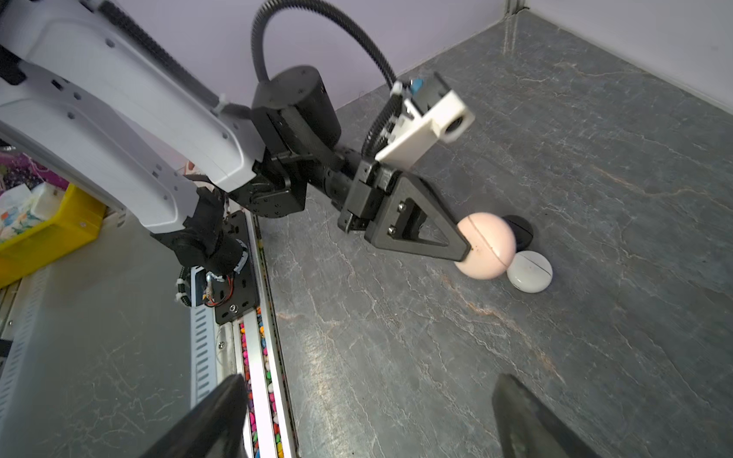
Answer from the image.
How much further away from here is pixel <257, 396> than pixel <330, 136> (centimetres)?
11 cm
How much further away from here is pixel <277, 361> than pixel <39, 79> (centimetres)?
18 cm
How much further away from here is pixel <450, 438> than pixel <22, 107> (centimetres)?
8 cm
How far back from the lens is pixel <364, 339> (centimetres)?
39 cm
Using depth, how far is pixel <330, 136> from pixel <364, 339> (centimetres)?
25 cm
